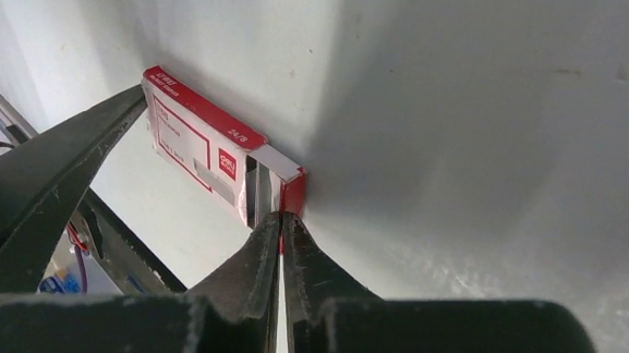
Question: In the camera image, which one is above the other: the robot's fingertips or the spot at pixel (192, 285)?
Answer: the robot's fingertips

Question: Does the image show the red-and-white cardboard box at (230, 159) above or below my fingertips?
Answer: above

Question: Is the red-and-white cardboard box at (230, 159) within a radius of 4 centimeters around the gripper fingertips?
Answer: yes

